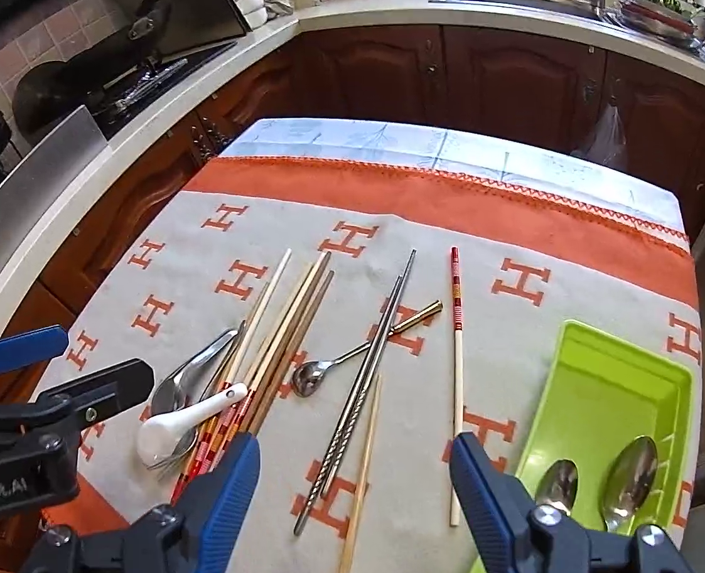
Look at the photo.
> From where the camera stands, is the lime-green utensil tray at (614, 374) or the orange-and-grey patterned cloth at (542, 346) closer? Reply in plain English.
I'd say the lime-green utensil tray.
> please estimate depth for point (628, 511)
A rough figure will do. Reply in plain English.
Close to 17 centimetres.
> Point (409, 357) is less than 43 centimetres from camera, true?
Yep.
> Give an estimate of the distance between the orange-and-grey patterned cloth at (542, 346) and point (409, 357). A rough figure will do. Reply in plain English.
Looks like 11 centimetres.
